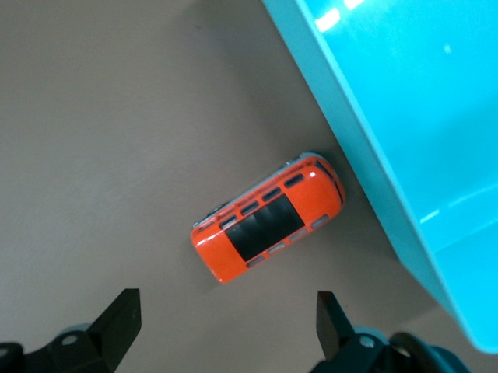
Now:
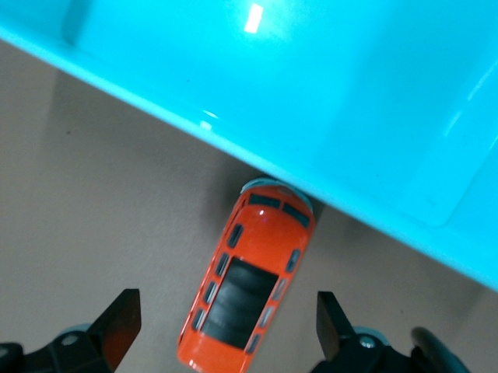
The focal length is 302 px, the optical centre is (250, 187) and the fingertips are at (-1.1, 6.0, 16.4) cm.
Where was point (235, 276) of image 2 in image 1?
[276, 208]
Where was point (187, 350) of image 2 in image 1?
[204, 236]
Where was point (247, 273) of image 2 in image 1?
[286, 211]
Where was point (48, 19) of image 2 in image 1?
out of view
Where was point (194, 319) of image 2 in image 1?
[223, 221]
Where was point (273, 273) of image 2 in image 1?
[302, 221]
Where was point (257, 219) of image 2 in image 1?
[314, 178]
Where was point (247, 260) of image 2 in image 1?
[291, 201]
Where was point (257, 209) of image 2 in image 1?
[318, 172]
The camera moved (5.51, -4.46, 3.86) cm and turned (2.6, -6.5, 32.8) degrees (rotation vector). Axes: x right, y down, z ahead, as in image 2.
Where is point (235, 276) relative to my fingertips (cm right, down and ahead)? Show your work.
Match in image 1: (276, 208)
Lens distortion: small
Corrected for the turn = (276, 208) rotated by (-2.6, 6.5, -32.8) degrees = (321, 194)
Parallax in x = 321 − 235 = 86 px
Pixels from centre = 321 − 250 = 71 px
Depth = (focal length × move right − pixels from centre × move ahead) ÷ parallax = (302 × 5.51 − 71 × 3.86) ÷ 86 = (1664.02 − 274.06) ÷ 86 = 1389.96 ÷ 86 = 16.2 cm
Right of the camera = (x − centre x) × depth ÷ focal length = (235 − 250) × 16.2 ÷ 302 = -0.8 cm
Down from the camera = (y − centre y) × depth ÷ focal length = (276 − 187) × 16.2 ÷ 302 = 4.8 cm
Offset = (right, down, depth) − fingertips = (-0.8, 4.8, 16.2) − (-1.1, 6.0, 16.4) = (0.3, -1.2, -0.2) cm
If I closed now, would that point be between the fingertips? maybe
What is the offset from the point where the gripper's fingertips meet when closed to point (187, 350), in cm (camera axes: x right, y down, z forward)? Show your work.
Match in image 1: (204, 236)
Lens distortion: small
Corrected for the turn = (204, 236) rotated by (-2.6, 6.5, -32.8) degrees = (274, 257)
Parallax in y = 257 − 350 = -93 px
Pixels from centre = 257 − 187 = 70 px
Depth = (focal length × move down − pixels from centre × move ahead) ÷ parallax = (302 × (-4.46) − 70 × 3.86) ÷ (-93) = (-1346.92 − 270.2) ÷ (-93) = -1617.12 ÷ (-93) = 17.4 cm
Right of the camera = (x − centre x) × depth ÷ focal length = (187 − 250) × 17.4 ÷ 302 = -3.6 cm
Down from the camera = (y − centre y) × depth ÷ focal length = (350 − 187) × 17.4 ÷ 302 = 9.4 cm
Offset = (right, down, depth) − fingertips = (-3.6, 9.4, 17.4) − (-1.1, 6.0, 16.4) = (-2.5, 3.4, 1.0) cm
If I closed now, would that point be between the fingertips? no
